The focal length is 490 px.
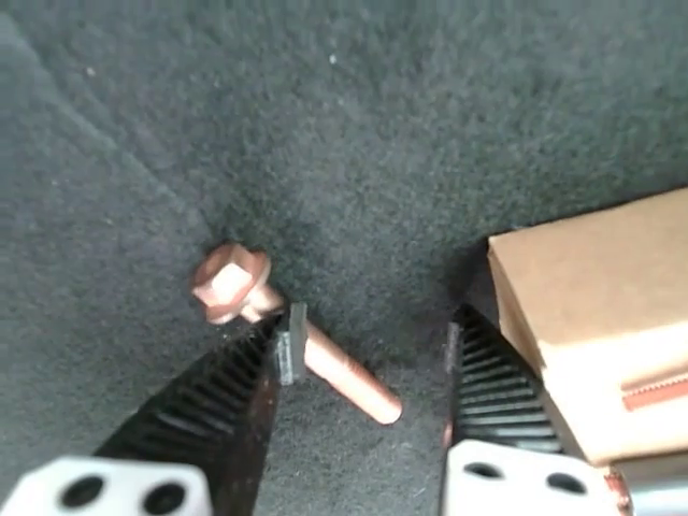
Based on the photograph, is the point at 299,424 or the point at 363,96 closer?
the point at 363,96

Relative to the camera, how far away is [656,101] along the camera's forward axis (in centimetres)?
8.4

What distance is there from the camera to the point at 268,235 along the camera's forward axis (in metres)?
0.105

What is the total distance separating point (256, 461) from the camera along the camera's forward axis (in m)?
0.096

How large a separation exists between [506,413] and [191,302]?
0.238 ft

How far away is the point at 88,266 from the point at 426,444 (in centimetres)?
9.6

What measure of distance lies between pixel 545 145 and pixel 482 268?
0.091 ft

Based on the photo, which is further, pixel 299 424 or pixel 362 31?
pixel 299 424

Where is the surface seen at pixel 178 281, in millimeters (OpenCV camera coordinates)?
(-36, 7, 113)

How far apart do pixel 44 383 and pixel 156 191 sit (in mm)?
73

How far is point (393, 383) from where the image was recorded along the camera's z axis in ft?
0.400

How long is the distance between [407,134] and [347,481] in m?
0.103

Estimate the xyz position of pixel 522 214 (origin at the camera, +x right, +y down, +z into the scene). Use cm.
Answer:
(3.7, -0.7, 9.7)

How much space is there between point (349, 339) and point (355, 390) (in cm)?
1.3

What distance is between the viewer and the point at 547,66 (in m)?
0.083

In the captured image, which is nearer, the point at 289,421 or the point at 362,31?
the point at 362,31

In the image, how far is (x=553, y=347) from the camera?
0.275 ft

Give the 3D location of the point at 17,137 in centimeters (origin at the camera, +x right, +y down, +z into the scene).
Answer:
(-6.4, -2.3, 10.0)

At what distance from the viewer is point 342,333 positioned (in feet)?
0.381

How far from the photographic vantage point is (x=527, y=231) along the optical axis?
3.87 inches

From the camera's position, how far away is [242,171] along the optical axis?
98mm
